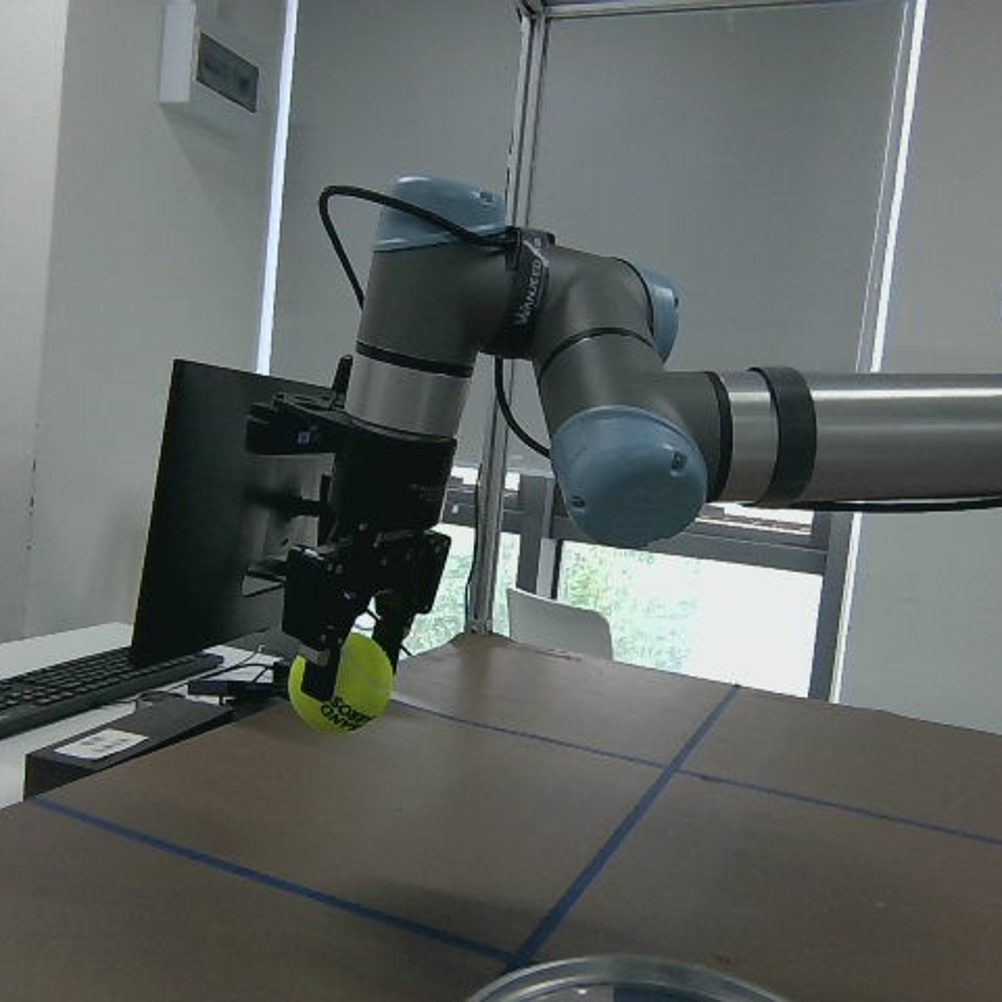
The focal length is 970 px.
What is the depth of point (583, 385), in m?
0.52
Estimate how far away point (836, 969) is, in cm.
60.2
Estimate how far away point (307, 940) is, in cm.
57.3
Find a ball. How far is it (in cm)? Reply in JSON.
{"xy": [364, 679], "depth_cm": 62.8}
